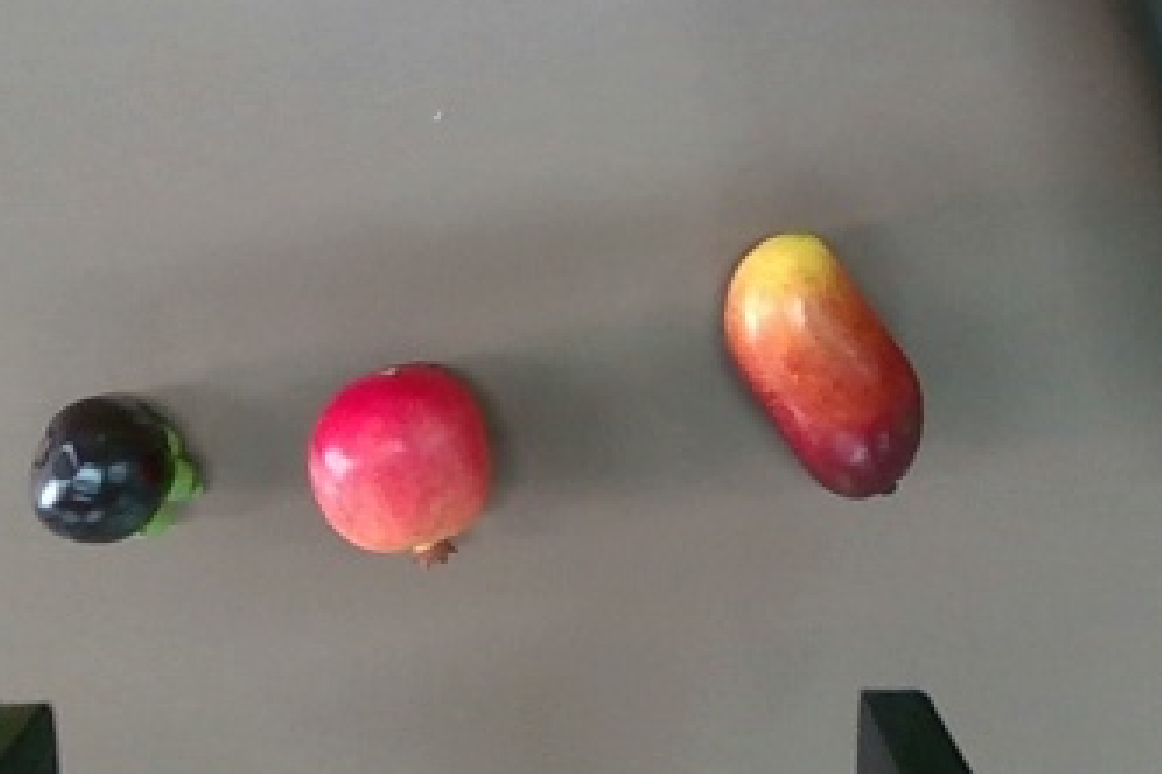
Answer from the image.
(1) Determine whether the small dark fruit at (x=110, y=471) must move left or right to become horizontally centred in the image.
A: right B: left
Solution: A
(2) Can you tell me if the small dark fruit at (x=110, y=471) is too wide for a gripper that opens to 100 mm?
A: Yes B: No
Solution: B
